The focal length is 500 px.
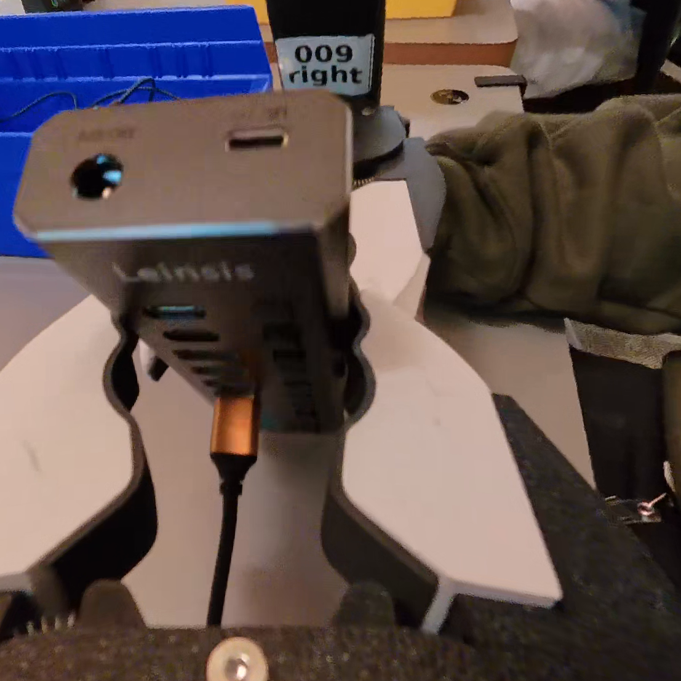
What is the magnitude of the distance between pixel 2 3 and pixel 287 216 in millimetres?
954

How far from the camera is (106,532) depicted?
63mm

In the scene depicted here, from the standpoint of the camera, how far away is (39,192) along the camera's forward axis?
67mm

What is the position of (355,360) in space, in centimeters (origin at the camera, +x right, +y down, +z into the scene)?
(0.2, 0.4, 10.2)

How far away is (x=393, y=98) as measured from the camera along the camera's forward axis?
505 millimetres

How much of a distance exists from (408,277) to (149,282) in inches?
3.81

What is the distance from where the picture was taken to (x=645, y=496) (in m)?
0.27

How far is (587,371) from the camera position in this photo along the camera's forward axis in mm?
331

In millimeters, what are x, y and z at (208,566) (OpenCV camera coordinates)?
(-58, 97, 208)

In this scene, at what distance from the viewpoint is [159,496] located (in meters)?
0.23

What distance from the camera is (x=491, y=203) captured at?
281 mm

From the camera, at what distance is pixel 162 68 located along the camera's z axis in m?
0.41

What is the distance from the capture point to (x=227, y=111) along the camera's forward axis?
2.86 inches

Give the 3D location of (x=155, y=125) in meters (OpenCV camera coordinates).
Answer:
(-0.028, -0.033, 0.071)
